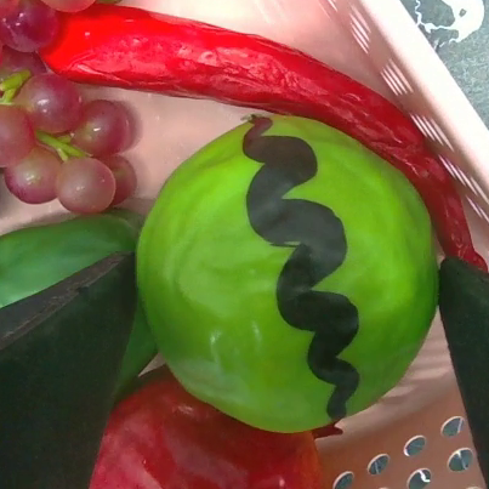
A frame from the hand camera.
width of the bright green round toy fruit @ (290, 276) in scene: 72 millimeters
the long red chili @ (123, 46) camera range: 159 millimeters
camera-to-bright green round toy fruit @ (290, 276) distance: 109 millimeters
